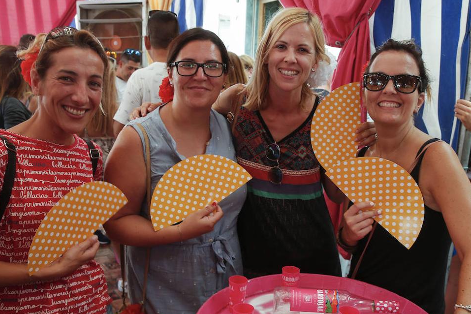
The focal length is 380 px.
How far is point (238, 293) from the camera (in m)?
1.141
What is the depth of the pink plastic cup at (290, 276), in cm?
124.3
